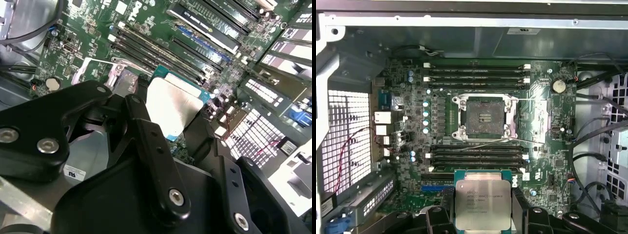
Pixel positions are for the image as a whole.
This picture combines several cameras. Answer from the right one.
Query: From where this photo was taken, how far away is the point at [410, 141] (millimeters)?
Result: About 304 millimeters
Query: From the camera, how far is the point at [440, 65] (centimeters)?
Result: About 29 centimeters
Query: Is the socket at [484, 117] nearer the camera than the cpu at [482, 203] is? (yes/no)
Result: No
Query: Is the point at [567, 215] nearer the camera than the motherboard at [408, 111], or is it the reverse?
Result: The point at [567, 215]
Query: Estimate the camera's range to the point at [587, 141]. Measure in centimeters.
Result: About 32 centimeters
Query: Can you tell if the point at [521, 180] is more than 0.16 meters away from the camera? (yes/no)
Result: Yes
